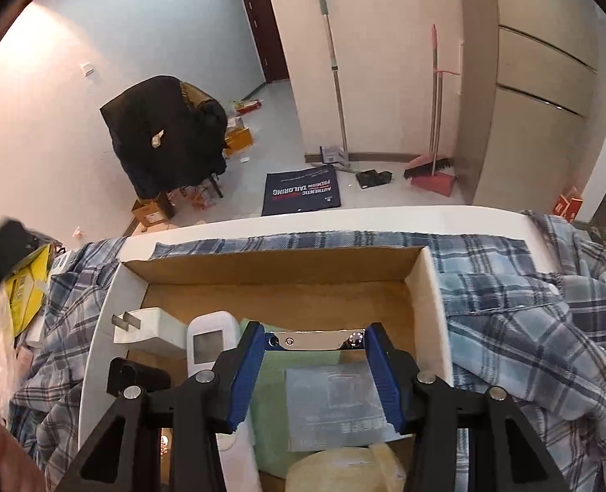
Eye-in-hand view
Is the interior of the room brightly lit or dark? Brightly lit
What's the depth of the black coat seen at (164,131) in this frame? 1.027 metres from the camera.
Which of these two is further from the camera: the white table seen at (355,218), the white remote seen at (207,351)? It would be the white table.
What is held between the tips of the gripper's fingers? A small, shiny metal strip
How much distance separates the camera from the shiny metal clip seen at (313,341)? It's 0.115 metres away.
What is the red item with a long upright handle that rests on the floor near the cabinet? Dustpan
